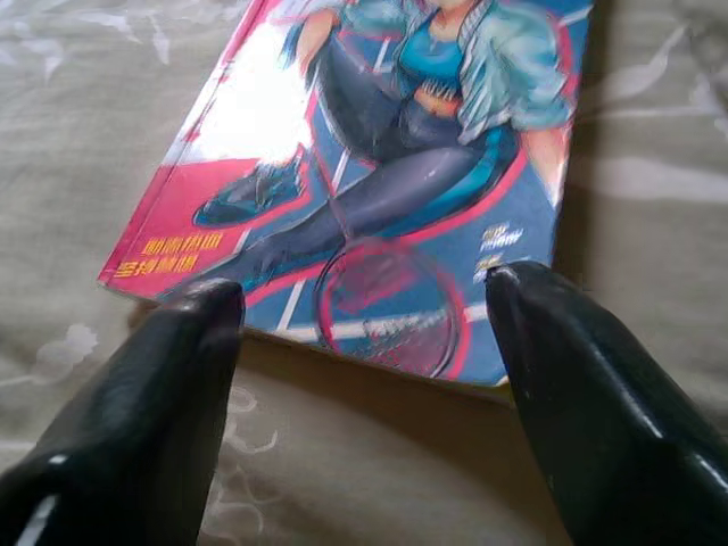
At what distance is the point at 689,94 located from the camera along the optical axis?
0.158m

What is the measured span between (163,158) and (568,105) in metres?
0.160

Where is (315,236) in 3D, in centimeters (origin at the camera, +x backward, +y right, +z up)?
(-15.3, -1.5, 1.1)

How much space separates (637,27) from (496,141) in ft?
0.266

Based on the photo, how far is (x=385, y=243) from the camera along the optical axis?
14.8 centimetres

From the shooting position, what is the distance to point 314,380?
0.145m

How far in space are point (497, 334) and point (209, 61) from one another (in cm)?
18.5

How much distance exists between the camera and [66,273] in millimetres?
176

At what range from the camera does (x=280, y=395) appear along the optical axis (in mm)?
145

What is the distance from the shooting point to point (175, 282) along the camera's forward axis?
0.154 metres

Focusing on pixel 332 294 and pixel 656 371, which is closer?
pixel 656 371

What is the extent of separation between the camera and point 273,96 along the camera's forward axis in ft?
0.594

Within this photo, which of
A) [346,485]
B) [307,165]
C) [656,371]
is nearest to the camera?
[656,371]

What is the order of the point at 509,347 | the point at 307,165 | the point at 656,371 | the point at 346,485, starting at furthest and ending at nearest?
1. the point at 307,165
2. the point at 346,485
3. the point at 509,347
4. the point at 656,371

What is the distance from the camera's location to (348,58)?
181 millimetres

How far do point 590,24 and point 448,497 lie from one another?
182mm

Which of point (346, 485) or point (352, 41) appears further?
point (352, 41)

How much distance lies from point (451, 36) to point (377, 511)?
17.0cm

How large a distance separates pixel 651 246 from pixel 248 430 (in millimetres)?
139

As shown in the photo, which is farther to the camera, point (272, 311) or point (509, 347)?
point (272, 311)

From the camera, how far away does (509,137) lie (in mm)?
153

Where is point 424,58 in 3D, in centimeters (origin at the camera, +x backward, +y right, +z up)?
(-17.4, 2.5, 8.2)

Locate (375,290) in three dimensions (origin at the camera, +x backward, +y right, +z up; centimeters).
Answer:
(-14.2, 0.5, -0.7)
